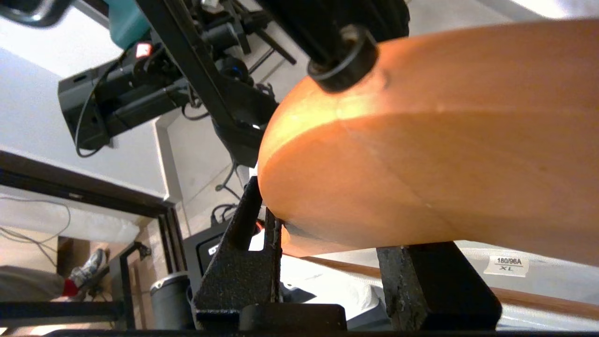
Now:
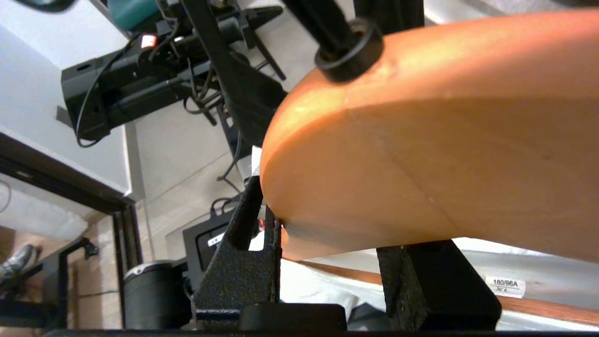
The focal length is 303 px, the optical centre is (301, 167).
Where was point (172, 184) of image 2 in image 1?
[204, 184]
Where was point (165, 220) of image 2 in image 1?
[201, 219]
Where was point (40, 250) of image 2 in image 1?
[108, 252]
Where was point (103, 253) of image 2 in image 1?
[155, 253]
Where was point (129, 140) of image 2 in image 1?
[161, 145]
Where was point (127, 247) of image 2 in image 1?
[173, 246]
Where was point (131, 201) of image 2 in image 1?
[171, 203]
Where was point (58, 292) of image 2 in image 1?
[123, 291]
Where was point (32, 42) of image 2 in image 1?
[63, 73]
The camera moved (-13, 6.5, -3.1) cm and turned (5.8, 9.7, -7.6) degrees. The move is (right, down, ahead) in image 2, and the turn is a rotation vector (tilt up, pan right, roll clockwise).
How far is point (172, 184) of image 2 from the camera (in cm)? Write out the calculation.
Match in image 1: (204, 184)
Lens distortion: small
With the camera's turn undone = (204, 184) rotated by (-5.8, -9.7, 7.6) degrees = (139, 200)
Disparity in x = 139 - 172 = -33 px
Pixels from centre = 139 - 301 = -162 px
Depth = (focal length * move right - pixels from centre * move ahead) / disparity = (303 * (-13) - (-162) * (-3.1)) / (-33) = (-3939 - 502.2) / (-33) = -4441.2 / (-33) = 134.6 cm
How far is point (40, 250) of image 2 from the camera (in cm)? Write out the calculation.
Match in image 1: (108, 252)
Lens distortion: small
With the camera's turn undone = (108, 252) rotated by (-5.8, -9.7, 7.6) degrees = (4, 266)
Disparity in x = 4 - 40 = -36 px
Pixels from centre = 4 - 301 = -297 px
Depth = (focal length * move right - pixels from centre * move ahead) / disparity = (303 * (-13) - (-297) * (-3.1)) / (-36) = (-3939 - 920.7) / (-36) = -4859.7 / (-36) = 135.0 cm
